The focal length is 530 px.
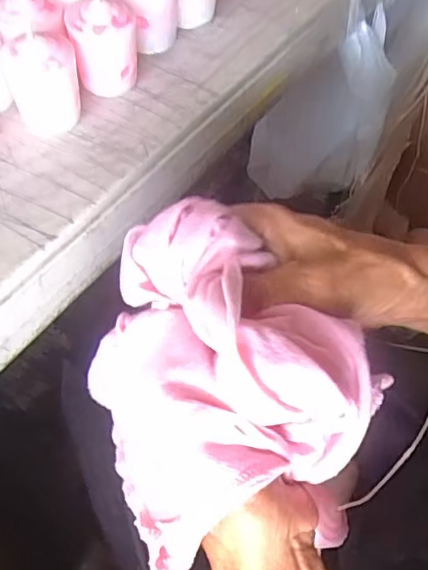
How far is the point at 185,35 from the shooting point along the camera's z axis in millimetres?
367

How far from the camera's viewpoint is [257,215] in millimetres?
241

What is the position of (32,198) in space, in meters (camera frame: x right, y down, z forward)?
(-0.096, -0.045, 0.285)

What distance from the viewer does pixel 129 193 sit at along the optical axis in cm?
30.0

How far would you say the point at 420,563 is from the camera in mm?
276

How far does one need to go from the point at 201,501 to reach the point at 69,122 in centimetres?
22.8

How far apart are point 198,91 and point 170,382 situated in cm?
20.7

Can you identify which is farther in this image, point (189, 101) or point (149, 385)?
point (189, 101)

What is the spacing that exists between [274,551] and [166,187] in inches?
8.34

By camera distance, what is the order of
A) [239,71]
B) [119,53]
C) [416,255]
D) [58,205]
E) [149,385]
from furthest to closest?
[239,71]
[119,53]
[58,205]
[416,255]
[149,385]

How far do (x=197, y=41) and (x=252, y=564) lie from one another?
1.039 feet

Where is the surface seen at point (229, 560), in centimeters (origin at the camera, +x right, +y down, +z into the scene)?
(0.6, 10.2, 19.0)

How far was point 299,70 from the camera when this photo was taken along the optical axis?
40.5cm

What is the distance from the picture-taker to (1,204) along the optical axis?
0.924ft

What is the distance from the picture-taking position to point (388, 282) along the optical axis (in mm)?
240

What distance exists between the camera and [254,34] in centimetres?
36.5

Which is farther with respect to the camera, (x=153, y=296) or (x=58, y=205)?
(x=58, y=205)

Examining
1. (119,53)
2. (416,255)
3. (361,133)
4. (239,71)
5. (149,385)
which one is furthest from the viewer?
(361,133)

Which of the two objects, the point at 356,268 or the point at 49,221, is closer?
the point at 356,268

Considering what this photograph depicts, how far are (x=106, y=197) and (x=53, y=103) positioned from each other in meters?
0.064

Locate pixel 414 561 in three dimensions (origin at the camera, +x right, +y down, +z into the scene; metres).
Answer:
(0.107, 0.149, 0.279)

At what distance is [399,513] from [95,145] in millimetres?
275

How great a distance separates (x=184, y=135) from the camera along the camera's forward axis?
321mm
